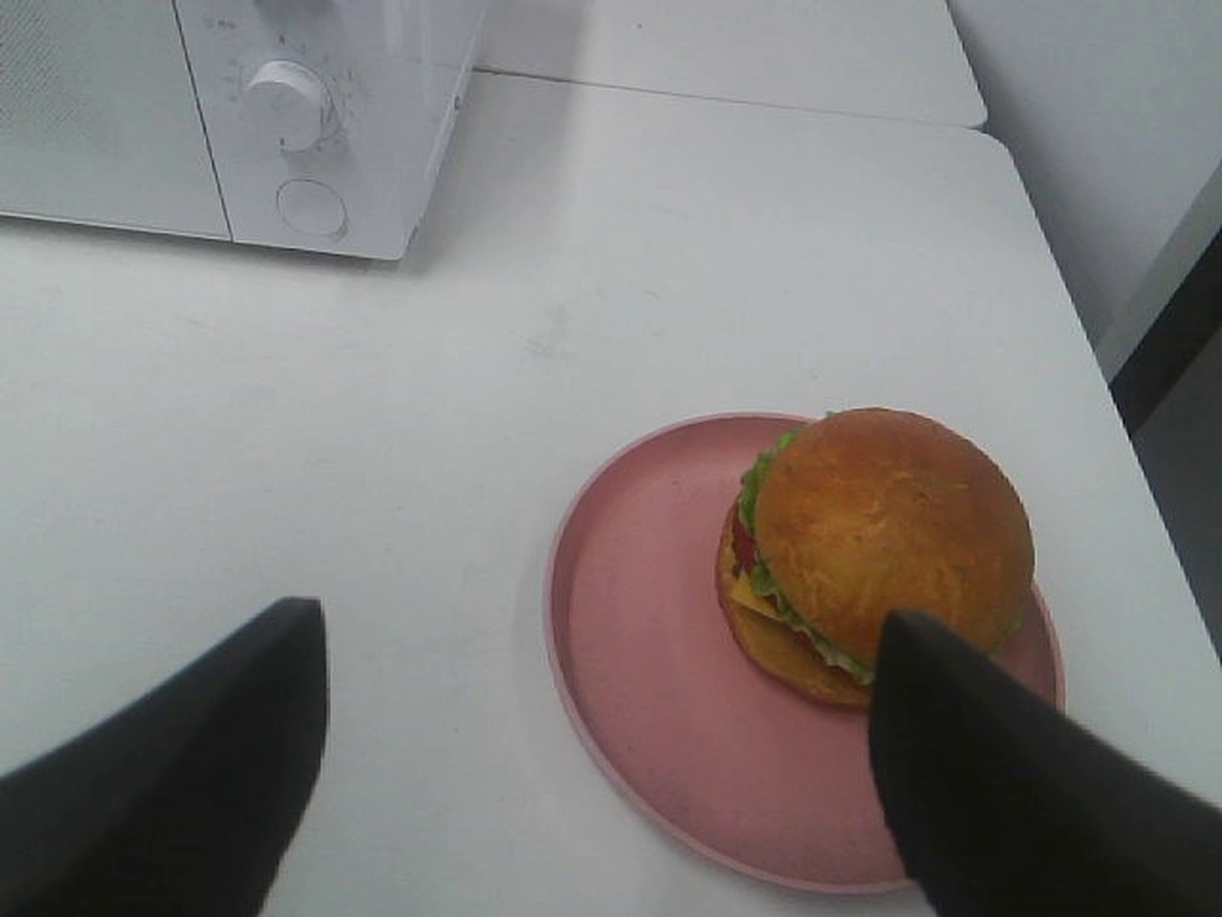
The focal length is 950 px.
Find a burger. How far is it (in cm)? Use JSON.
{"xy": [879, 545], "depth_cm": 31.9}
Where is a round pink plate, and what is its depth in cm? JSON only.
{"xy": [640, 660], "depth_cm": 37.4}
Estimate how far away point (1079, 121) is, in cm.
65.3
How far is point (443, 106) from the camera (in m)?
0.566
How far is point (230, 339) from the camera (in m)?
0.489
